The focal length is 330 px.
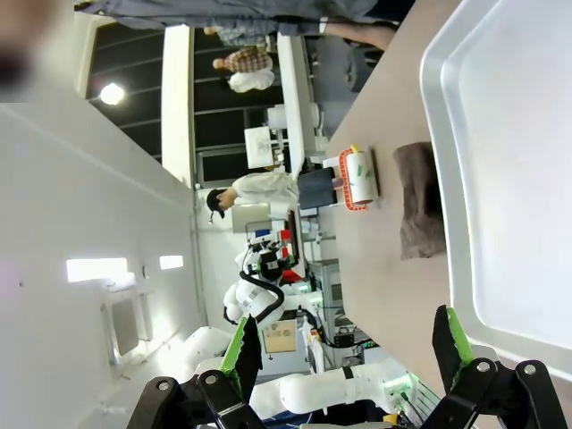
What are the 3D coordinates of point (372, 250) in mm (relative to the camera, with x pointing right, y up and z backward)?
(210, -61, -732)

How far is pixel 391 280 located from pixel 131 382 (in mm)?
3011

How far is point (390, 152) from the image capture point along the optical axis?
0.568 meters

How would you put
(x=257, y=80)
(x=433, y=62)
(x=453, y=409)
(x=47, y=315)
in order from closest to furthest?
(x=453, y=409)
(x=433, y=62)
(x=47, y=315)
(x=257, y=80)

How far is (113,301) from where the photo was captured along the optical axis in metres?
2.694

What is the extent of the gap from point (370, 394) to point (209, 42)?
6.634 m

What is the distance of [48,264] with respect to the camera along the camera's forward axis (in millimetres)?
1821

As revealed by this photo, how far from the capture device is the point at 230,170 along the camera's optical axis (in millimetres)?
6169

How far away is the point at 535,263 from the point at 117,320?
3156mm

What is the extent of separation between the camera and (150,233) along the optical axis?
12.626 feet

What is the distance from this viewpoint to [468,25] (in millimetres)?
261

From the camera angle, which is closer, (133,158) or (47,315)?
(47,315)

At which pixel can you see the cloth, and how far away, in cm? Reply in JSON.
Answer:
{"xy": [420, 200], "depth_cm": 40.7}

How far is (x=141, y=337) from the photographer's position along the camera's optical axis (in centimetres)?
314.1

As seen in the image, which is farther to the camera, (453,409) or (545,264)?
(545,264)

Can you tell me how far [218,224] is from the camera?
595.4cm

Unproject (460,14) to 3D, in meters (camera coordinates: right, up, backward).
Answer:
(0.188, 0.219, -0.254)

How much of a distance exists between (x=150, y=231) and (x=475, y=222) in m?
3.986

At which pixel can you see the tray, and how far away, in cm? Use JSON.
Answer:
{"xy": [510, 178], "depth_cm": 26.1}
